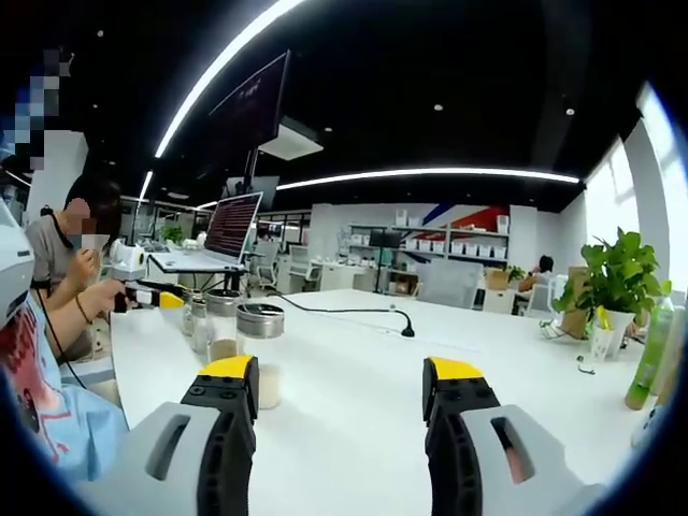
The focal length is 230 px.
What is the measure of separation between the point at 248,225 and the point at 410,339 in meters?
0.568

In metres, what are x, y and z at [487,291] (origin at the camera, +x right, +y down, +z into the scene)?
(1.720, 0.412, 2.257)

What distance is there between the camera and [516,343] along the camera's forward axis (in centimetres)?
47.2

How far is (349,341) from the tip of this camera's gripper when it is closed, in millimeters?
386

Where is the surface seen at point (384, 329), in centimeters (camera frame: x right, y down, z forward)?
(11.8, 20.3, 60.4)

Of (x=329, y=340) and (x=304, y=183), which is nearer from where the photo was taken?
(x=329, y=340)

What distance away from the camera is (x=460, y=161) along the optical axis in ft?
10.715

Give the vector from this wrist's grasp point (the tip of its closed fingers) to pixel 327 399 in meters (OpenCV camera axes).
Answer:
(-0.031, 0.131, 0.127)

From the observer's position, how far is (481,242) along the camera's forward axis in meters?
4.337

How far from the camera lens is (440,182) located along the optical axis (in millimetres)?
4562

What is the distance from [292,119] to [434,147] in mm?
2153

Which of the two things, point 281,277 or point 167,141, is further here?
point 281,277

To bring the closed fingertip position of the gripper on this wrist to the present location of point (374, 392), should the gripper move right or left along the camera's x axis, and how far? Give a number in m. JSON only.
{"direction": "right", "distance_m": 0.035}

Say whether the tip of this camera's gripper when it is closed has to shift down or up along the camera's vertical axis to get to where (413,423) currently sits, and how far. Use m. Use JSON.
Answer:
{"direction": "down", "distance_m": 0.144}

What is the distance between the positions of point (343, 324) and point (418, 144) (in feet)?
10.743

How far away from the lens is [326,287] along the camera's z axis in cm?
380.0

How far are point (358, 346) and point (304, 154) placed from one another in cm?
352.9

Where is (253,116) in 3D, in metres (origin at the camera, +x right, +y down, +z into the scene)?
(-0.281, -0.444, 0.575)

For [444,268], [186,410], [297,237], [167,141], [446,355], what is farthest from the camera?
[297,237]

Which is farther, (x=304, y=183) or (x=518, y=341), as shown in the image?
(x=304, y=183)

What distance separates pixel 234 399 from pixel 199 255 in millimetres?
849

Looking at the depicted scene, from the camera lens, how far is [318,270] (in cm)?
403.3

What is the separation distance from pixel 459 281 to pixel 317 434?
1.472m

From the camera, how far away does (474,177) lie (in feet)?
12.963

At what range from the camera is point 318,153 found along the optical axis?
3601 mm

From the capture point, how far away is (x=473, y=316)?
0.821 m

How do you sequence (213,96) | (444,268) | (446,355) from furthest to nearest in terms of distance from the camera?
1. (213,96)
2. (444,268)
3. (446,355)
